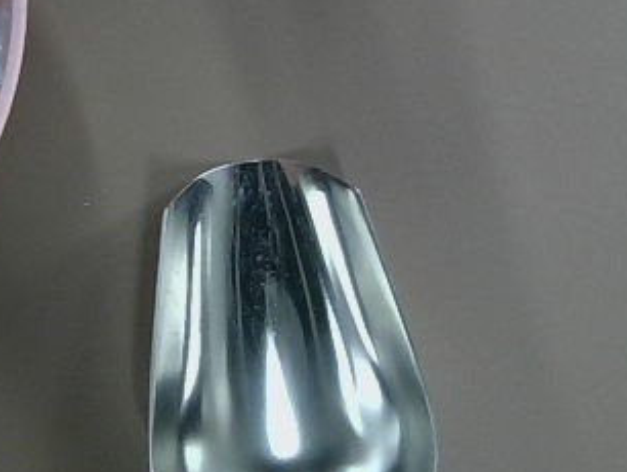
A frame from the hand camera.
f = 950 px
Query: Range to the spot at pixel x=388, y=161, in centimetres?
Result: 35.4 centimetres.
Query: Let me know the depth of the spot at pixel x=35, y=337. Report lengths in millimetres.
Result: 343 millimetres.
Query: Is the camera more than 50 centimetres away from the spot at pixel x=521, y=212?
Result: No.
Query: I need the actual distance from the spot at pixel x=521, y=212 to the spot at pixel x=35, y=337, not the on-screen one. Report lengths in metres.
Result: 0.187 metres.
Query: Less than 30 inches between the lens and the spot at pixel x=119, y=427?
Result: Yes.
